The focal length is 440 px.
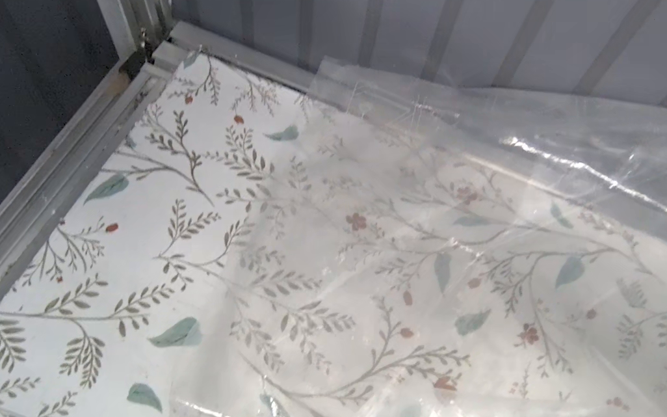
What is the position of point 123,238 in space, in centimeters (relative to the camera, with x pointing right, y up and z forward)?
(-14.4, -2.1, 30.1)

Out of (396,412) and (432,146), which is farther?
(432,146)

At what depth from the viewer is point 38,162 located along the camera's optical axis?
37.5cm

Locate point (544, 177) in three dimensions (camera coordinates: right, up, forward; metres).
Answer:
(0.174, 0.022, 0.365)

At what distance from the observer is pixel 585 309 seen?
0.31 m

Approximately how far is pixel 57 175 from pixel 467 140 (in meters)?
0.33

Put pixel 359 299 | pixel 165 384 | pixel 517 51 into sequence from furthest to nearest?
pixel 517 51, pixel 359 299, pixel 165 384

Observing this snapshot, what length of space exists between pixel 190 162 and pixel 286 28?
0.15 m

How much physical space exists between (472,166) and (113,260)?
279 millimetres

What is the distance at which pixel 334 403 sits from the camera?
0.26 meters

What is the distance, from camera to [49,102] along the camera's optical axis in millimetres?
375

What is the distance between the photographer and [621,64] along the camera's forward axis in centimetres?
32.0

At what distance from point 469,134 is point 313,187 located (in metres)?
0.14

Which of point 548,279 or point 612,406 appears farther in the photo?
point 548,279

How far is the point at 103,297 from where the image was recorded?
0.28m

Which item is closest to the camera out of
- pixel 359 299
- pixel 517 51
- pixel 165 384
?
pixel 165 384

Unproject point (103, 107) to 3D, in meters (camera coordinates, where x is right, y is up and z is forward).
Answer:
(-0.199, 0.080, 0.392)

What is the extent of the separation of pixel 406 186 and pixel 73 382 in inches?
10.19

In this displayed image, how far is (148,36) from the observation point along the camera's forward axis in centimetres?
42.9

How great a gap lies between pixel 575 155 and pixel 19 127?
0.45 meters

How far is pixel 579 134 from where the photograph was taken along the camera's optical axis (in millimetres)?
361

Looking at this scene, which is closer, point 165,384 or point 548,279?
point 165,384

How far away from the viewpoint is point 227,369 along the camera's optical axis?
0.865 feet
